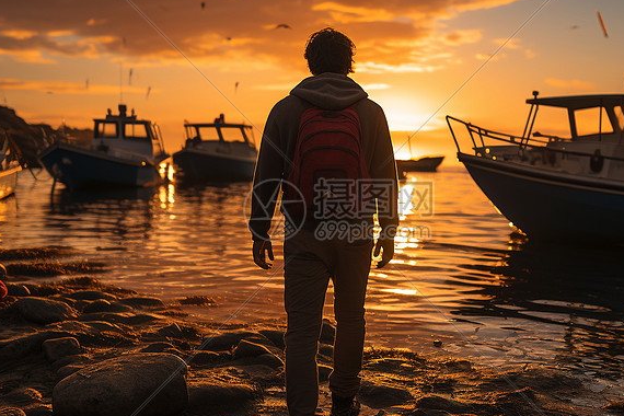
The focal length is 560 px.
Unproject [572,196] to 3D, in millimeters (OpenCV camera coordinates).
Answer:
(5956, -262, 12569)

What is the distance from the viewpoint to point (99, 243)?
13977 millimetres

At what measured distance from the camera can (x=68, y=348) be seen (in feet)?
16.3

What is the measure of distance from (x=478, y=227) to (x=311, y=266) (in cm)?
1724

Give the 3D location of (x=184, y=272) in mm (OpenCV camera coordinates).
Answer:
(-2344, 1183, 10453)

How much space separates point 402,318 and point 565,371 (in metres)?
2.45

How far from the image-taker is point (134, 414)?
11.6 ft

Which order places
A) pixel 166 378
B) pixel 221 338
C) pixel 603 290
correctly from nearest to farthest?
pixel 166 378 < pixel 221 338 < pixel 603 290

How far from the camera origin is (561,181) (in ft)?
41.0

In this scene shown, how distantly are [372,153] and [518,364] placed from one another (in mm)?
3074

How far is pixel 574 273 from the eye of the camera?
10555 mm

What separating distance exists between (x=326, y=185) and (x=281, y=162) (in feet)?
1.26

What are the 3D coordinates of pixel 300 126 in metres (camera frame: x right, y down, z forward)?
(-0.06, -0.46, 3.20)

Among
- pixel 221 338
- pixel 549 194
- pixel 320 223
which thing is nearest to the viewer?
pixel 320 223

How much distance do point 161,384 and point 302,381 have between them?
3.60ft

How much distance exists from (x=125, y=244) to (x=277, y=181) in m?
11.4

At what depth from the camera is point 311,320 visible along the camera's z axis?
3196 millimetres

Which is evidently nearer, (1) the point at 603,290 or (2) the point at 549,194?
(1) the point at 603,290

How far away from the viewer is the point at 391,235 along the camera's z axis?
3.66 m

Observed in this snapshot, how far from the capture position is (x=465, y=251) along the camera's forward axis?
1371 cm

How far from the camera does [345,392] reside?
12.0 feet

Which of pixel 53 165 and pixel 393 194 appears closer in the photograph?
pixel 393 194

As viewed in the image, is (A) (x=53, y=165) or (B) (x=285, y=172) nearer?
(B) (x=285, y=172)
